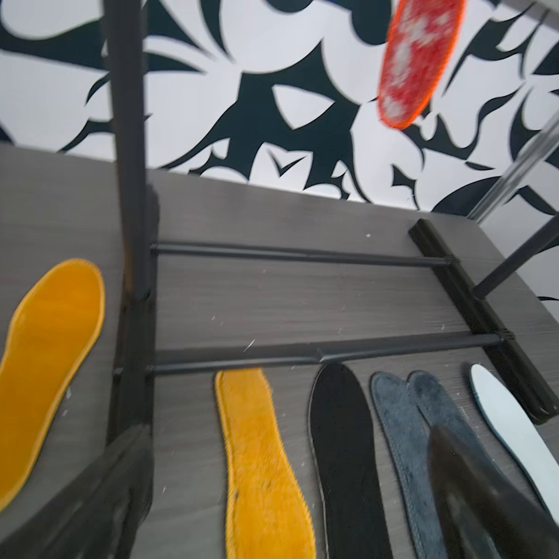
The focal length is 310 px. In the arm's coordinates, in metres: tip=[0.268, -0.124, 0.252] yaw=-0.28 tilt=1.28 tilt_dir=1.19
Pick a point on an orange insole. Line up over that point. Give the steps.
Orange insole: pixel (57, 319)
Going straight down, the gripper lands at: (190, 546)
Offset right in the picture ≈ -0.173 m
Offset up in the picture ≈ 0.165 m
Picture right, in the arm's axes = (cos(yaw), sin(yaw)) = (cos(-0.28), sin(-0.28)) = (0.961, -0.276)
Picture up, in the arm's axes = (-sin(yaw), cos(yaw)) = (0.276, 0.961)
Move = offset right · picture right + offset up · picture up = -0.173 · (0.961, -0.276) + 0.165 · (0.276, 0.961) = (-0.121, 0.206) m
Goal = tip + move = (0.268, -0.124) + (-0.121, 0.206) = (0.147, 0.082) m
Distance to move = √((-0.121)² + 0.206²) = 0.239 m
Already lined up (within 0.02 m)? 0.239 ≥ 0.02, so no
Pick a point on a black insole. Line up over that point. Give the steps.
Black insole: pixel (339, 410)
Going straight down, the gripper lands at: (190, 546)
Offset right in the picture ≈ 0.144 m
Offset up in the picture ≈ 0.118 m
Picture right, in the arm's axes = (cos(yaw), sin(yaw)) = (cos(-0.28), sin(-0.28)) = (0.961, -0.276)
Picture up, in the arm's axes = (-sin(yaw), cos(yaw)) = (0.276, 0.961)
Move = offset right · picture right + offset up · picture up = 0.144 · (0.961, -0.276) + 0.118 · (0.276, 0.961) = (0.171, 0.074) m
Goal = tip + move = (0.268, -0.124) + (0.171, 0.074) = (0.439, -0.050) m
Distance to move = √(0.171² + 0.074²) = 0.186 m
Already lined up (within 0.02 m)? 0.186 ≥ 0.02, so no
